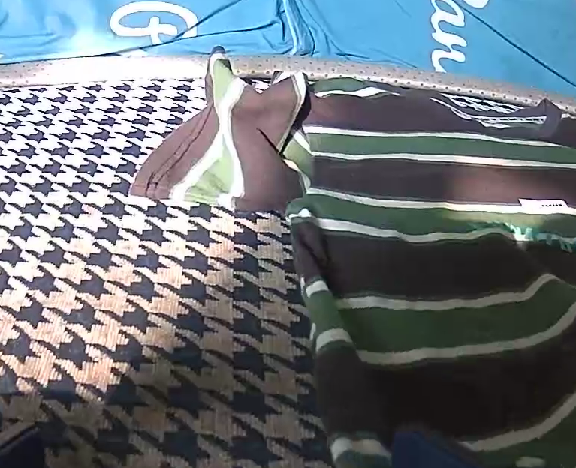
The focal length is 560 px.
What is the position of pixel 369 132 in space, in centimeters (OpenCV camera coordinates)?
(5.8, -7.3, 39.4)

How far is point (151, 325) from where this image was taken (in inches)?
9.15

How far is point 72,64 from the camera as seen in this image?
18.17 inches

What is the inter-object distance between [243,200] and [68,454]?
173mm

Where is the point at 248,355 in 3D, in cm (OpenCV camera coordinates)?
(-1.6, 4.9, 22.5)

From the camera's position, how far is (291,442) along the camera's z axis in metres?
0.190

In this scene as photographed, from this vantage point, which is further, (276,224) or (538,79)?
(538,79)

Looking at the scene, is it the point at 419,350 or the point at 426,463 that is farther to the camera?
the point at 419,350

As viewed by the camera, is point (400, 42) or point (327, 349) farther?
point (400, 42)

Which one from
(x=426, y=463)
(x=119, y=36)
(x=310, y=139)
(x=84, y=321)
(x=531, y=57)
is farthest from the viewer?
(x=531, y=57)

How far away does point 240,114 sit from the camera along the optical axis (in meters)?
0.344

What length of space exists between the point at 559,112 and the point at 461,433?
0.383 m

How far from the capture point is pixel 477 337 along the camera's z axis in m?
0.243

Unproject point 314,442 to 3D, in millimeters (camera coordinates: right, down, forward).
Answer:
(10, 74, 191)

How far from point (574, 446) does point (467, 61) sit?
0.439 metres

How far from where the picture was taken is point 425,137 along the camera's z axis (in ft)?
1.302

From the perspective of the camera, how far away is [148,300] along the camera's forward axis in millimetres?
246

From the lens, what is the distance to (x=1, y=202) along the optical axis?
30.0 centimetres

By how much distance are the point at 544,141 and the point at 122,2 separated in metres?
0.385

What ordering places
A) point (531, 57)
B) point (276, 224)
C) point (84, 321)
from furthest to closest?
point (531, 57) > point (276, 224) > point (84, 321)

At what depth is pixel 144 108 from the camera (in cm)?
40.9

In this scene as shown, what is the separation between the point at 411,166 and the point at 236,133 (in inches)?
4.65

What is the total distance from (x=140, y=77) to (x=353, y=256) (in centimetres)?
29.0
